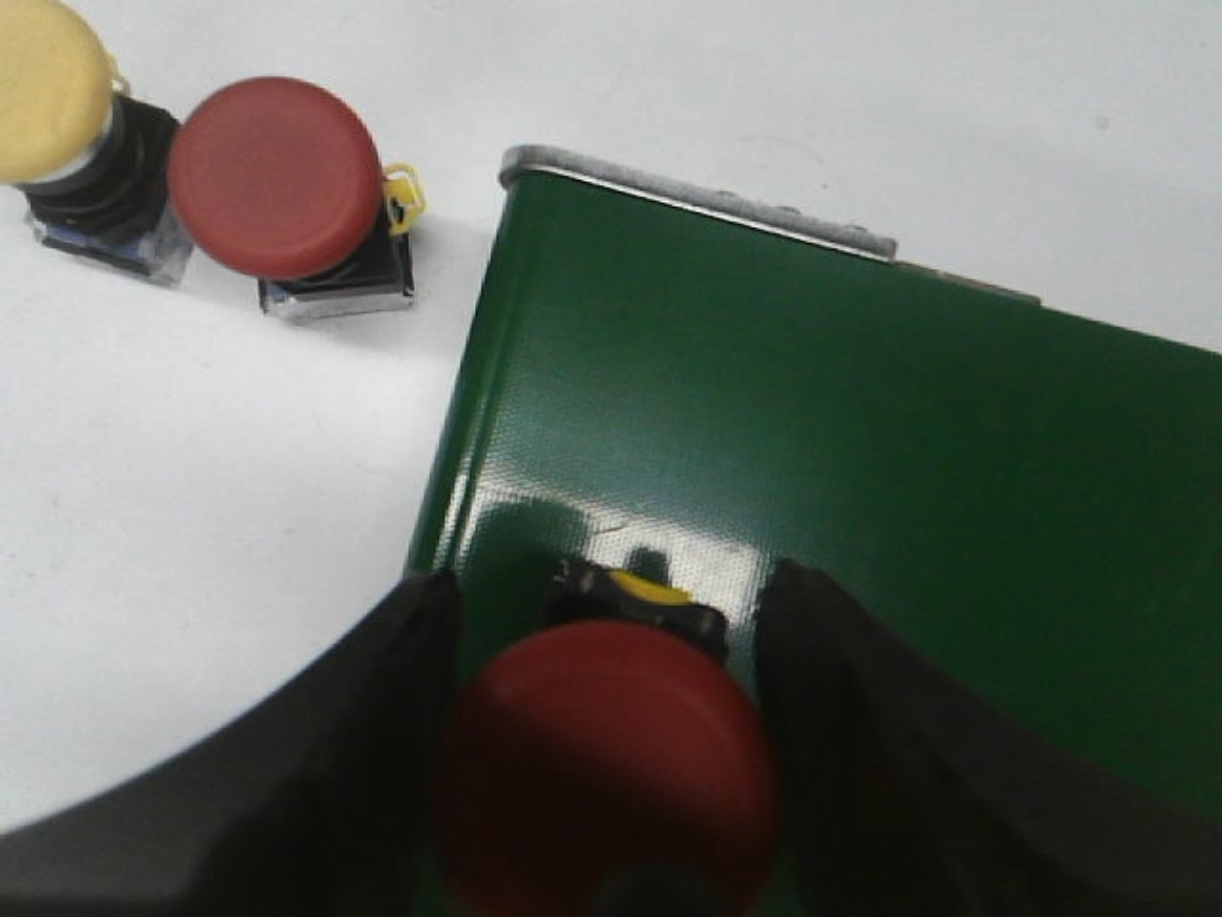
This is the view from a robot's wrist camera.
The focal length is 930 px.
- the red button at (273, 161) aperture needed: 3.8 centimeters
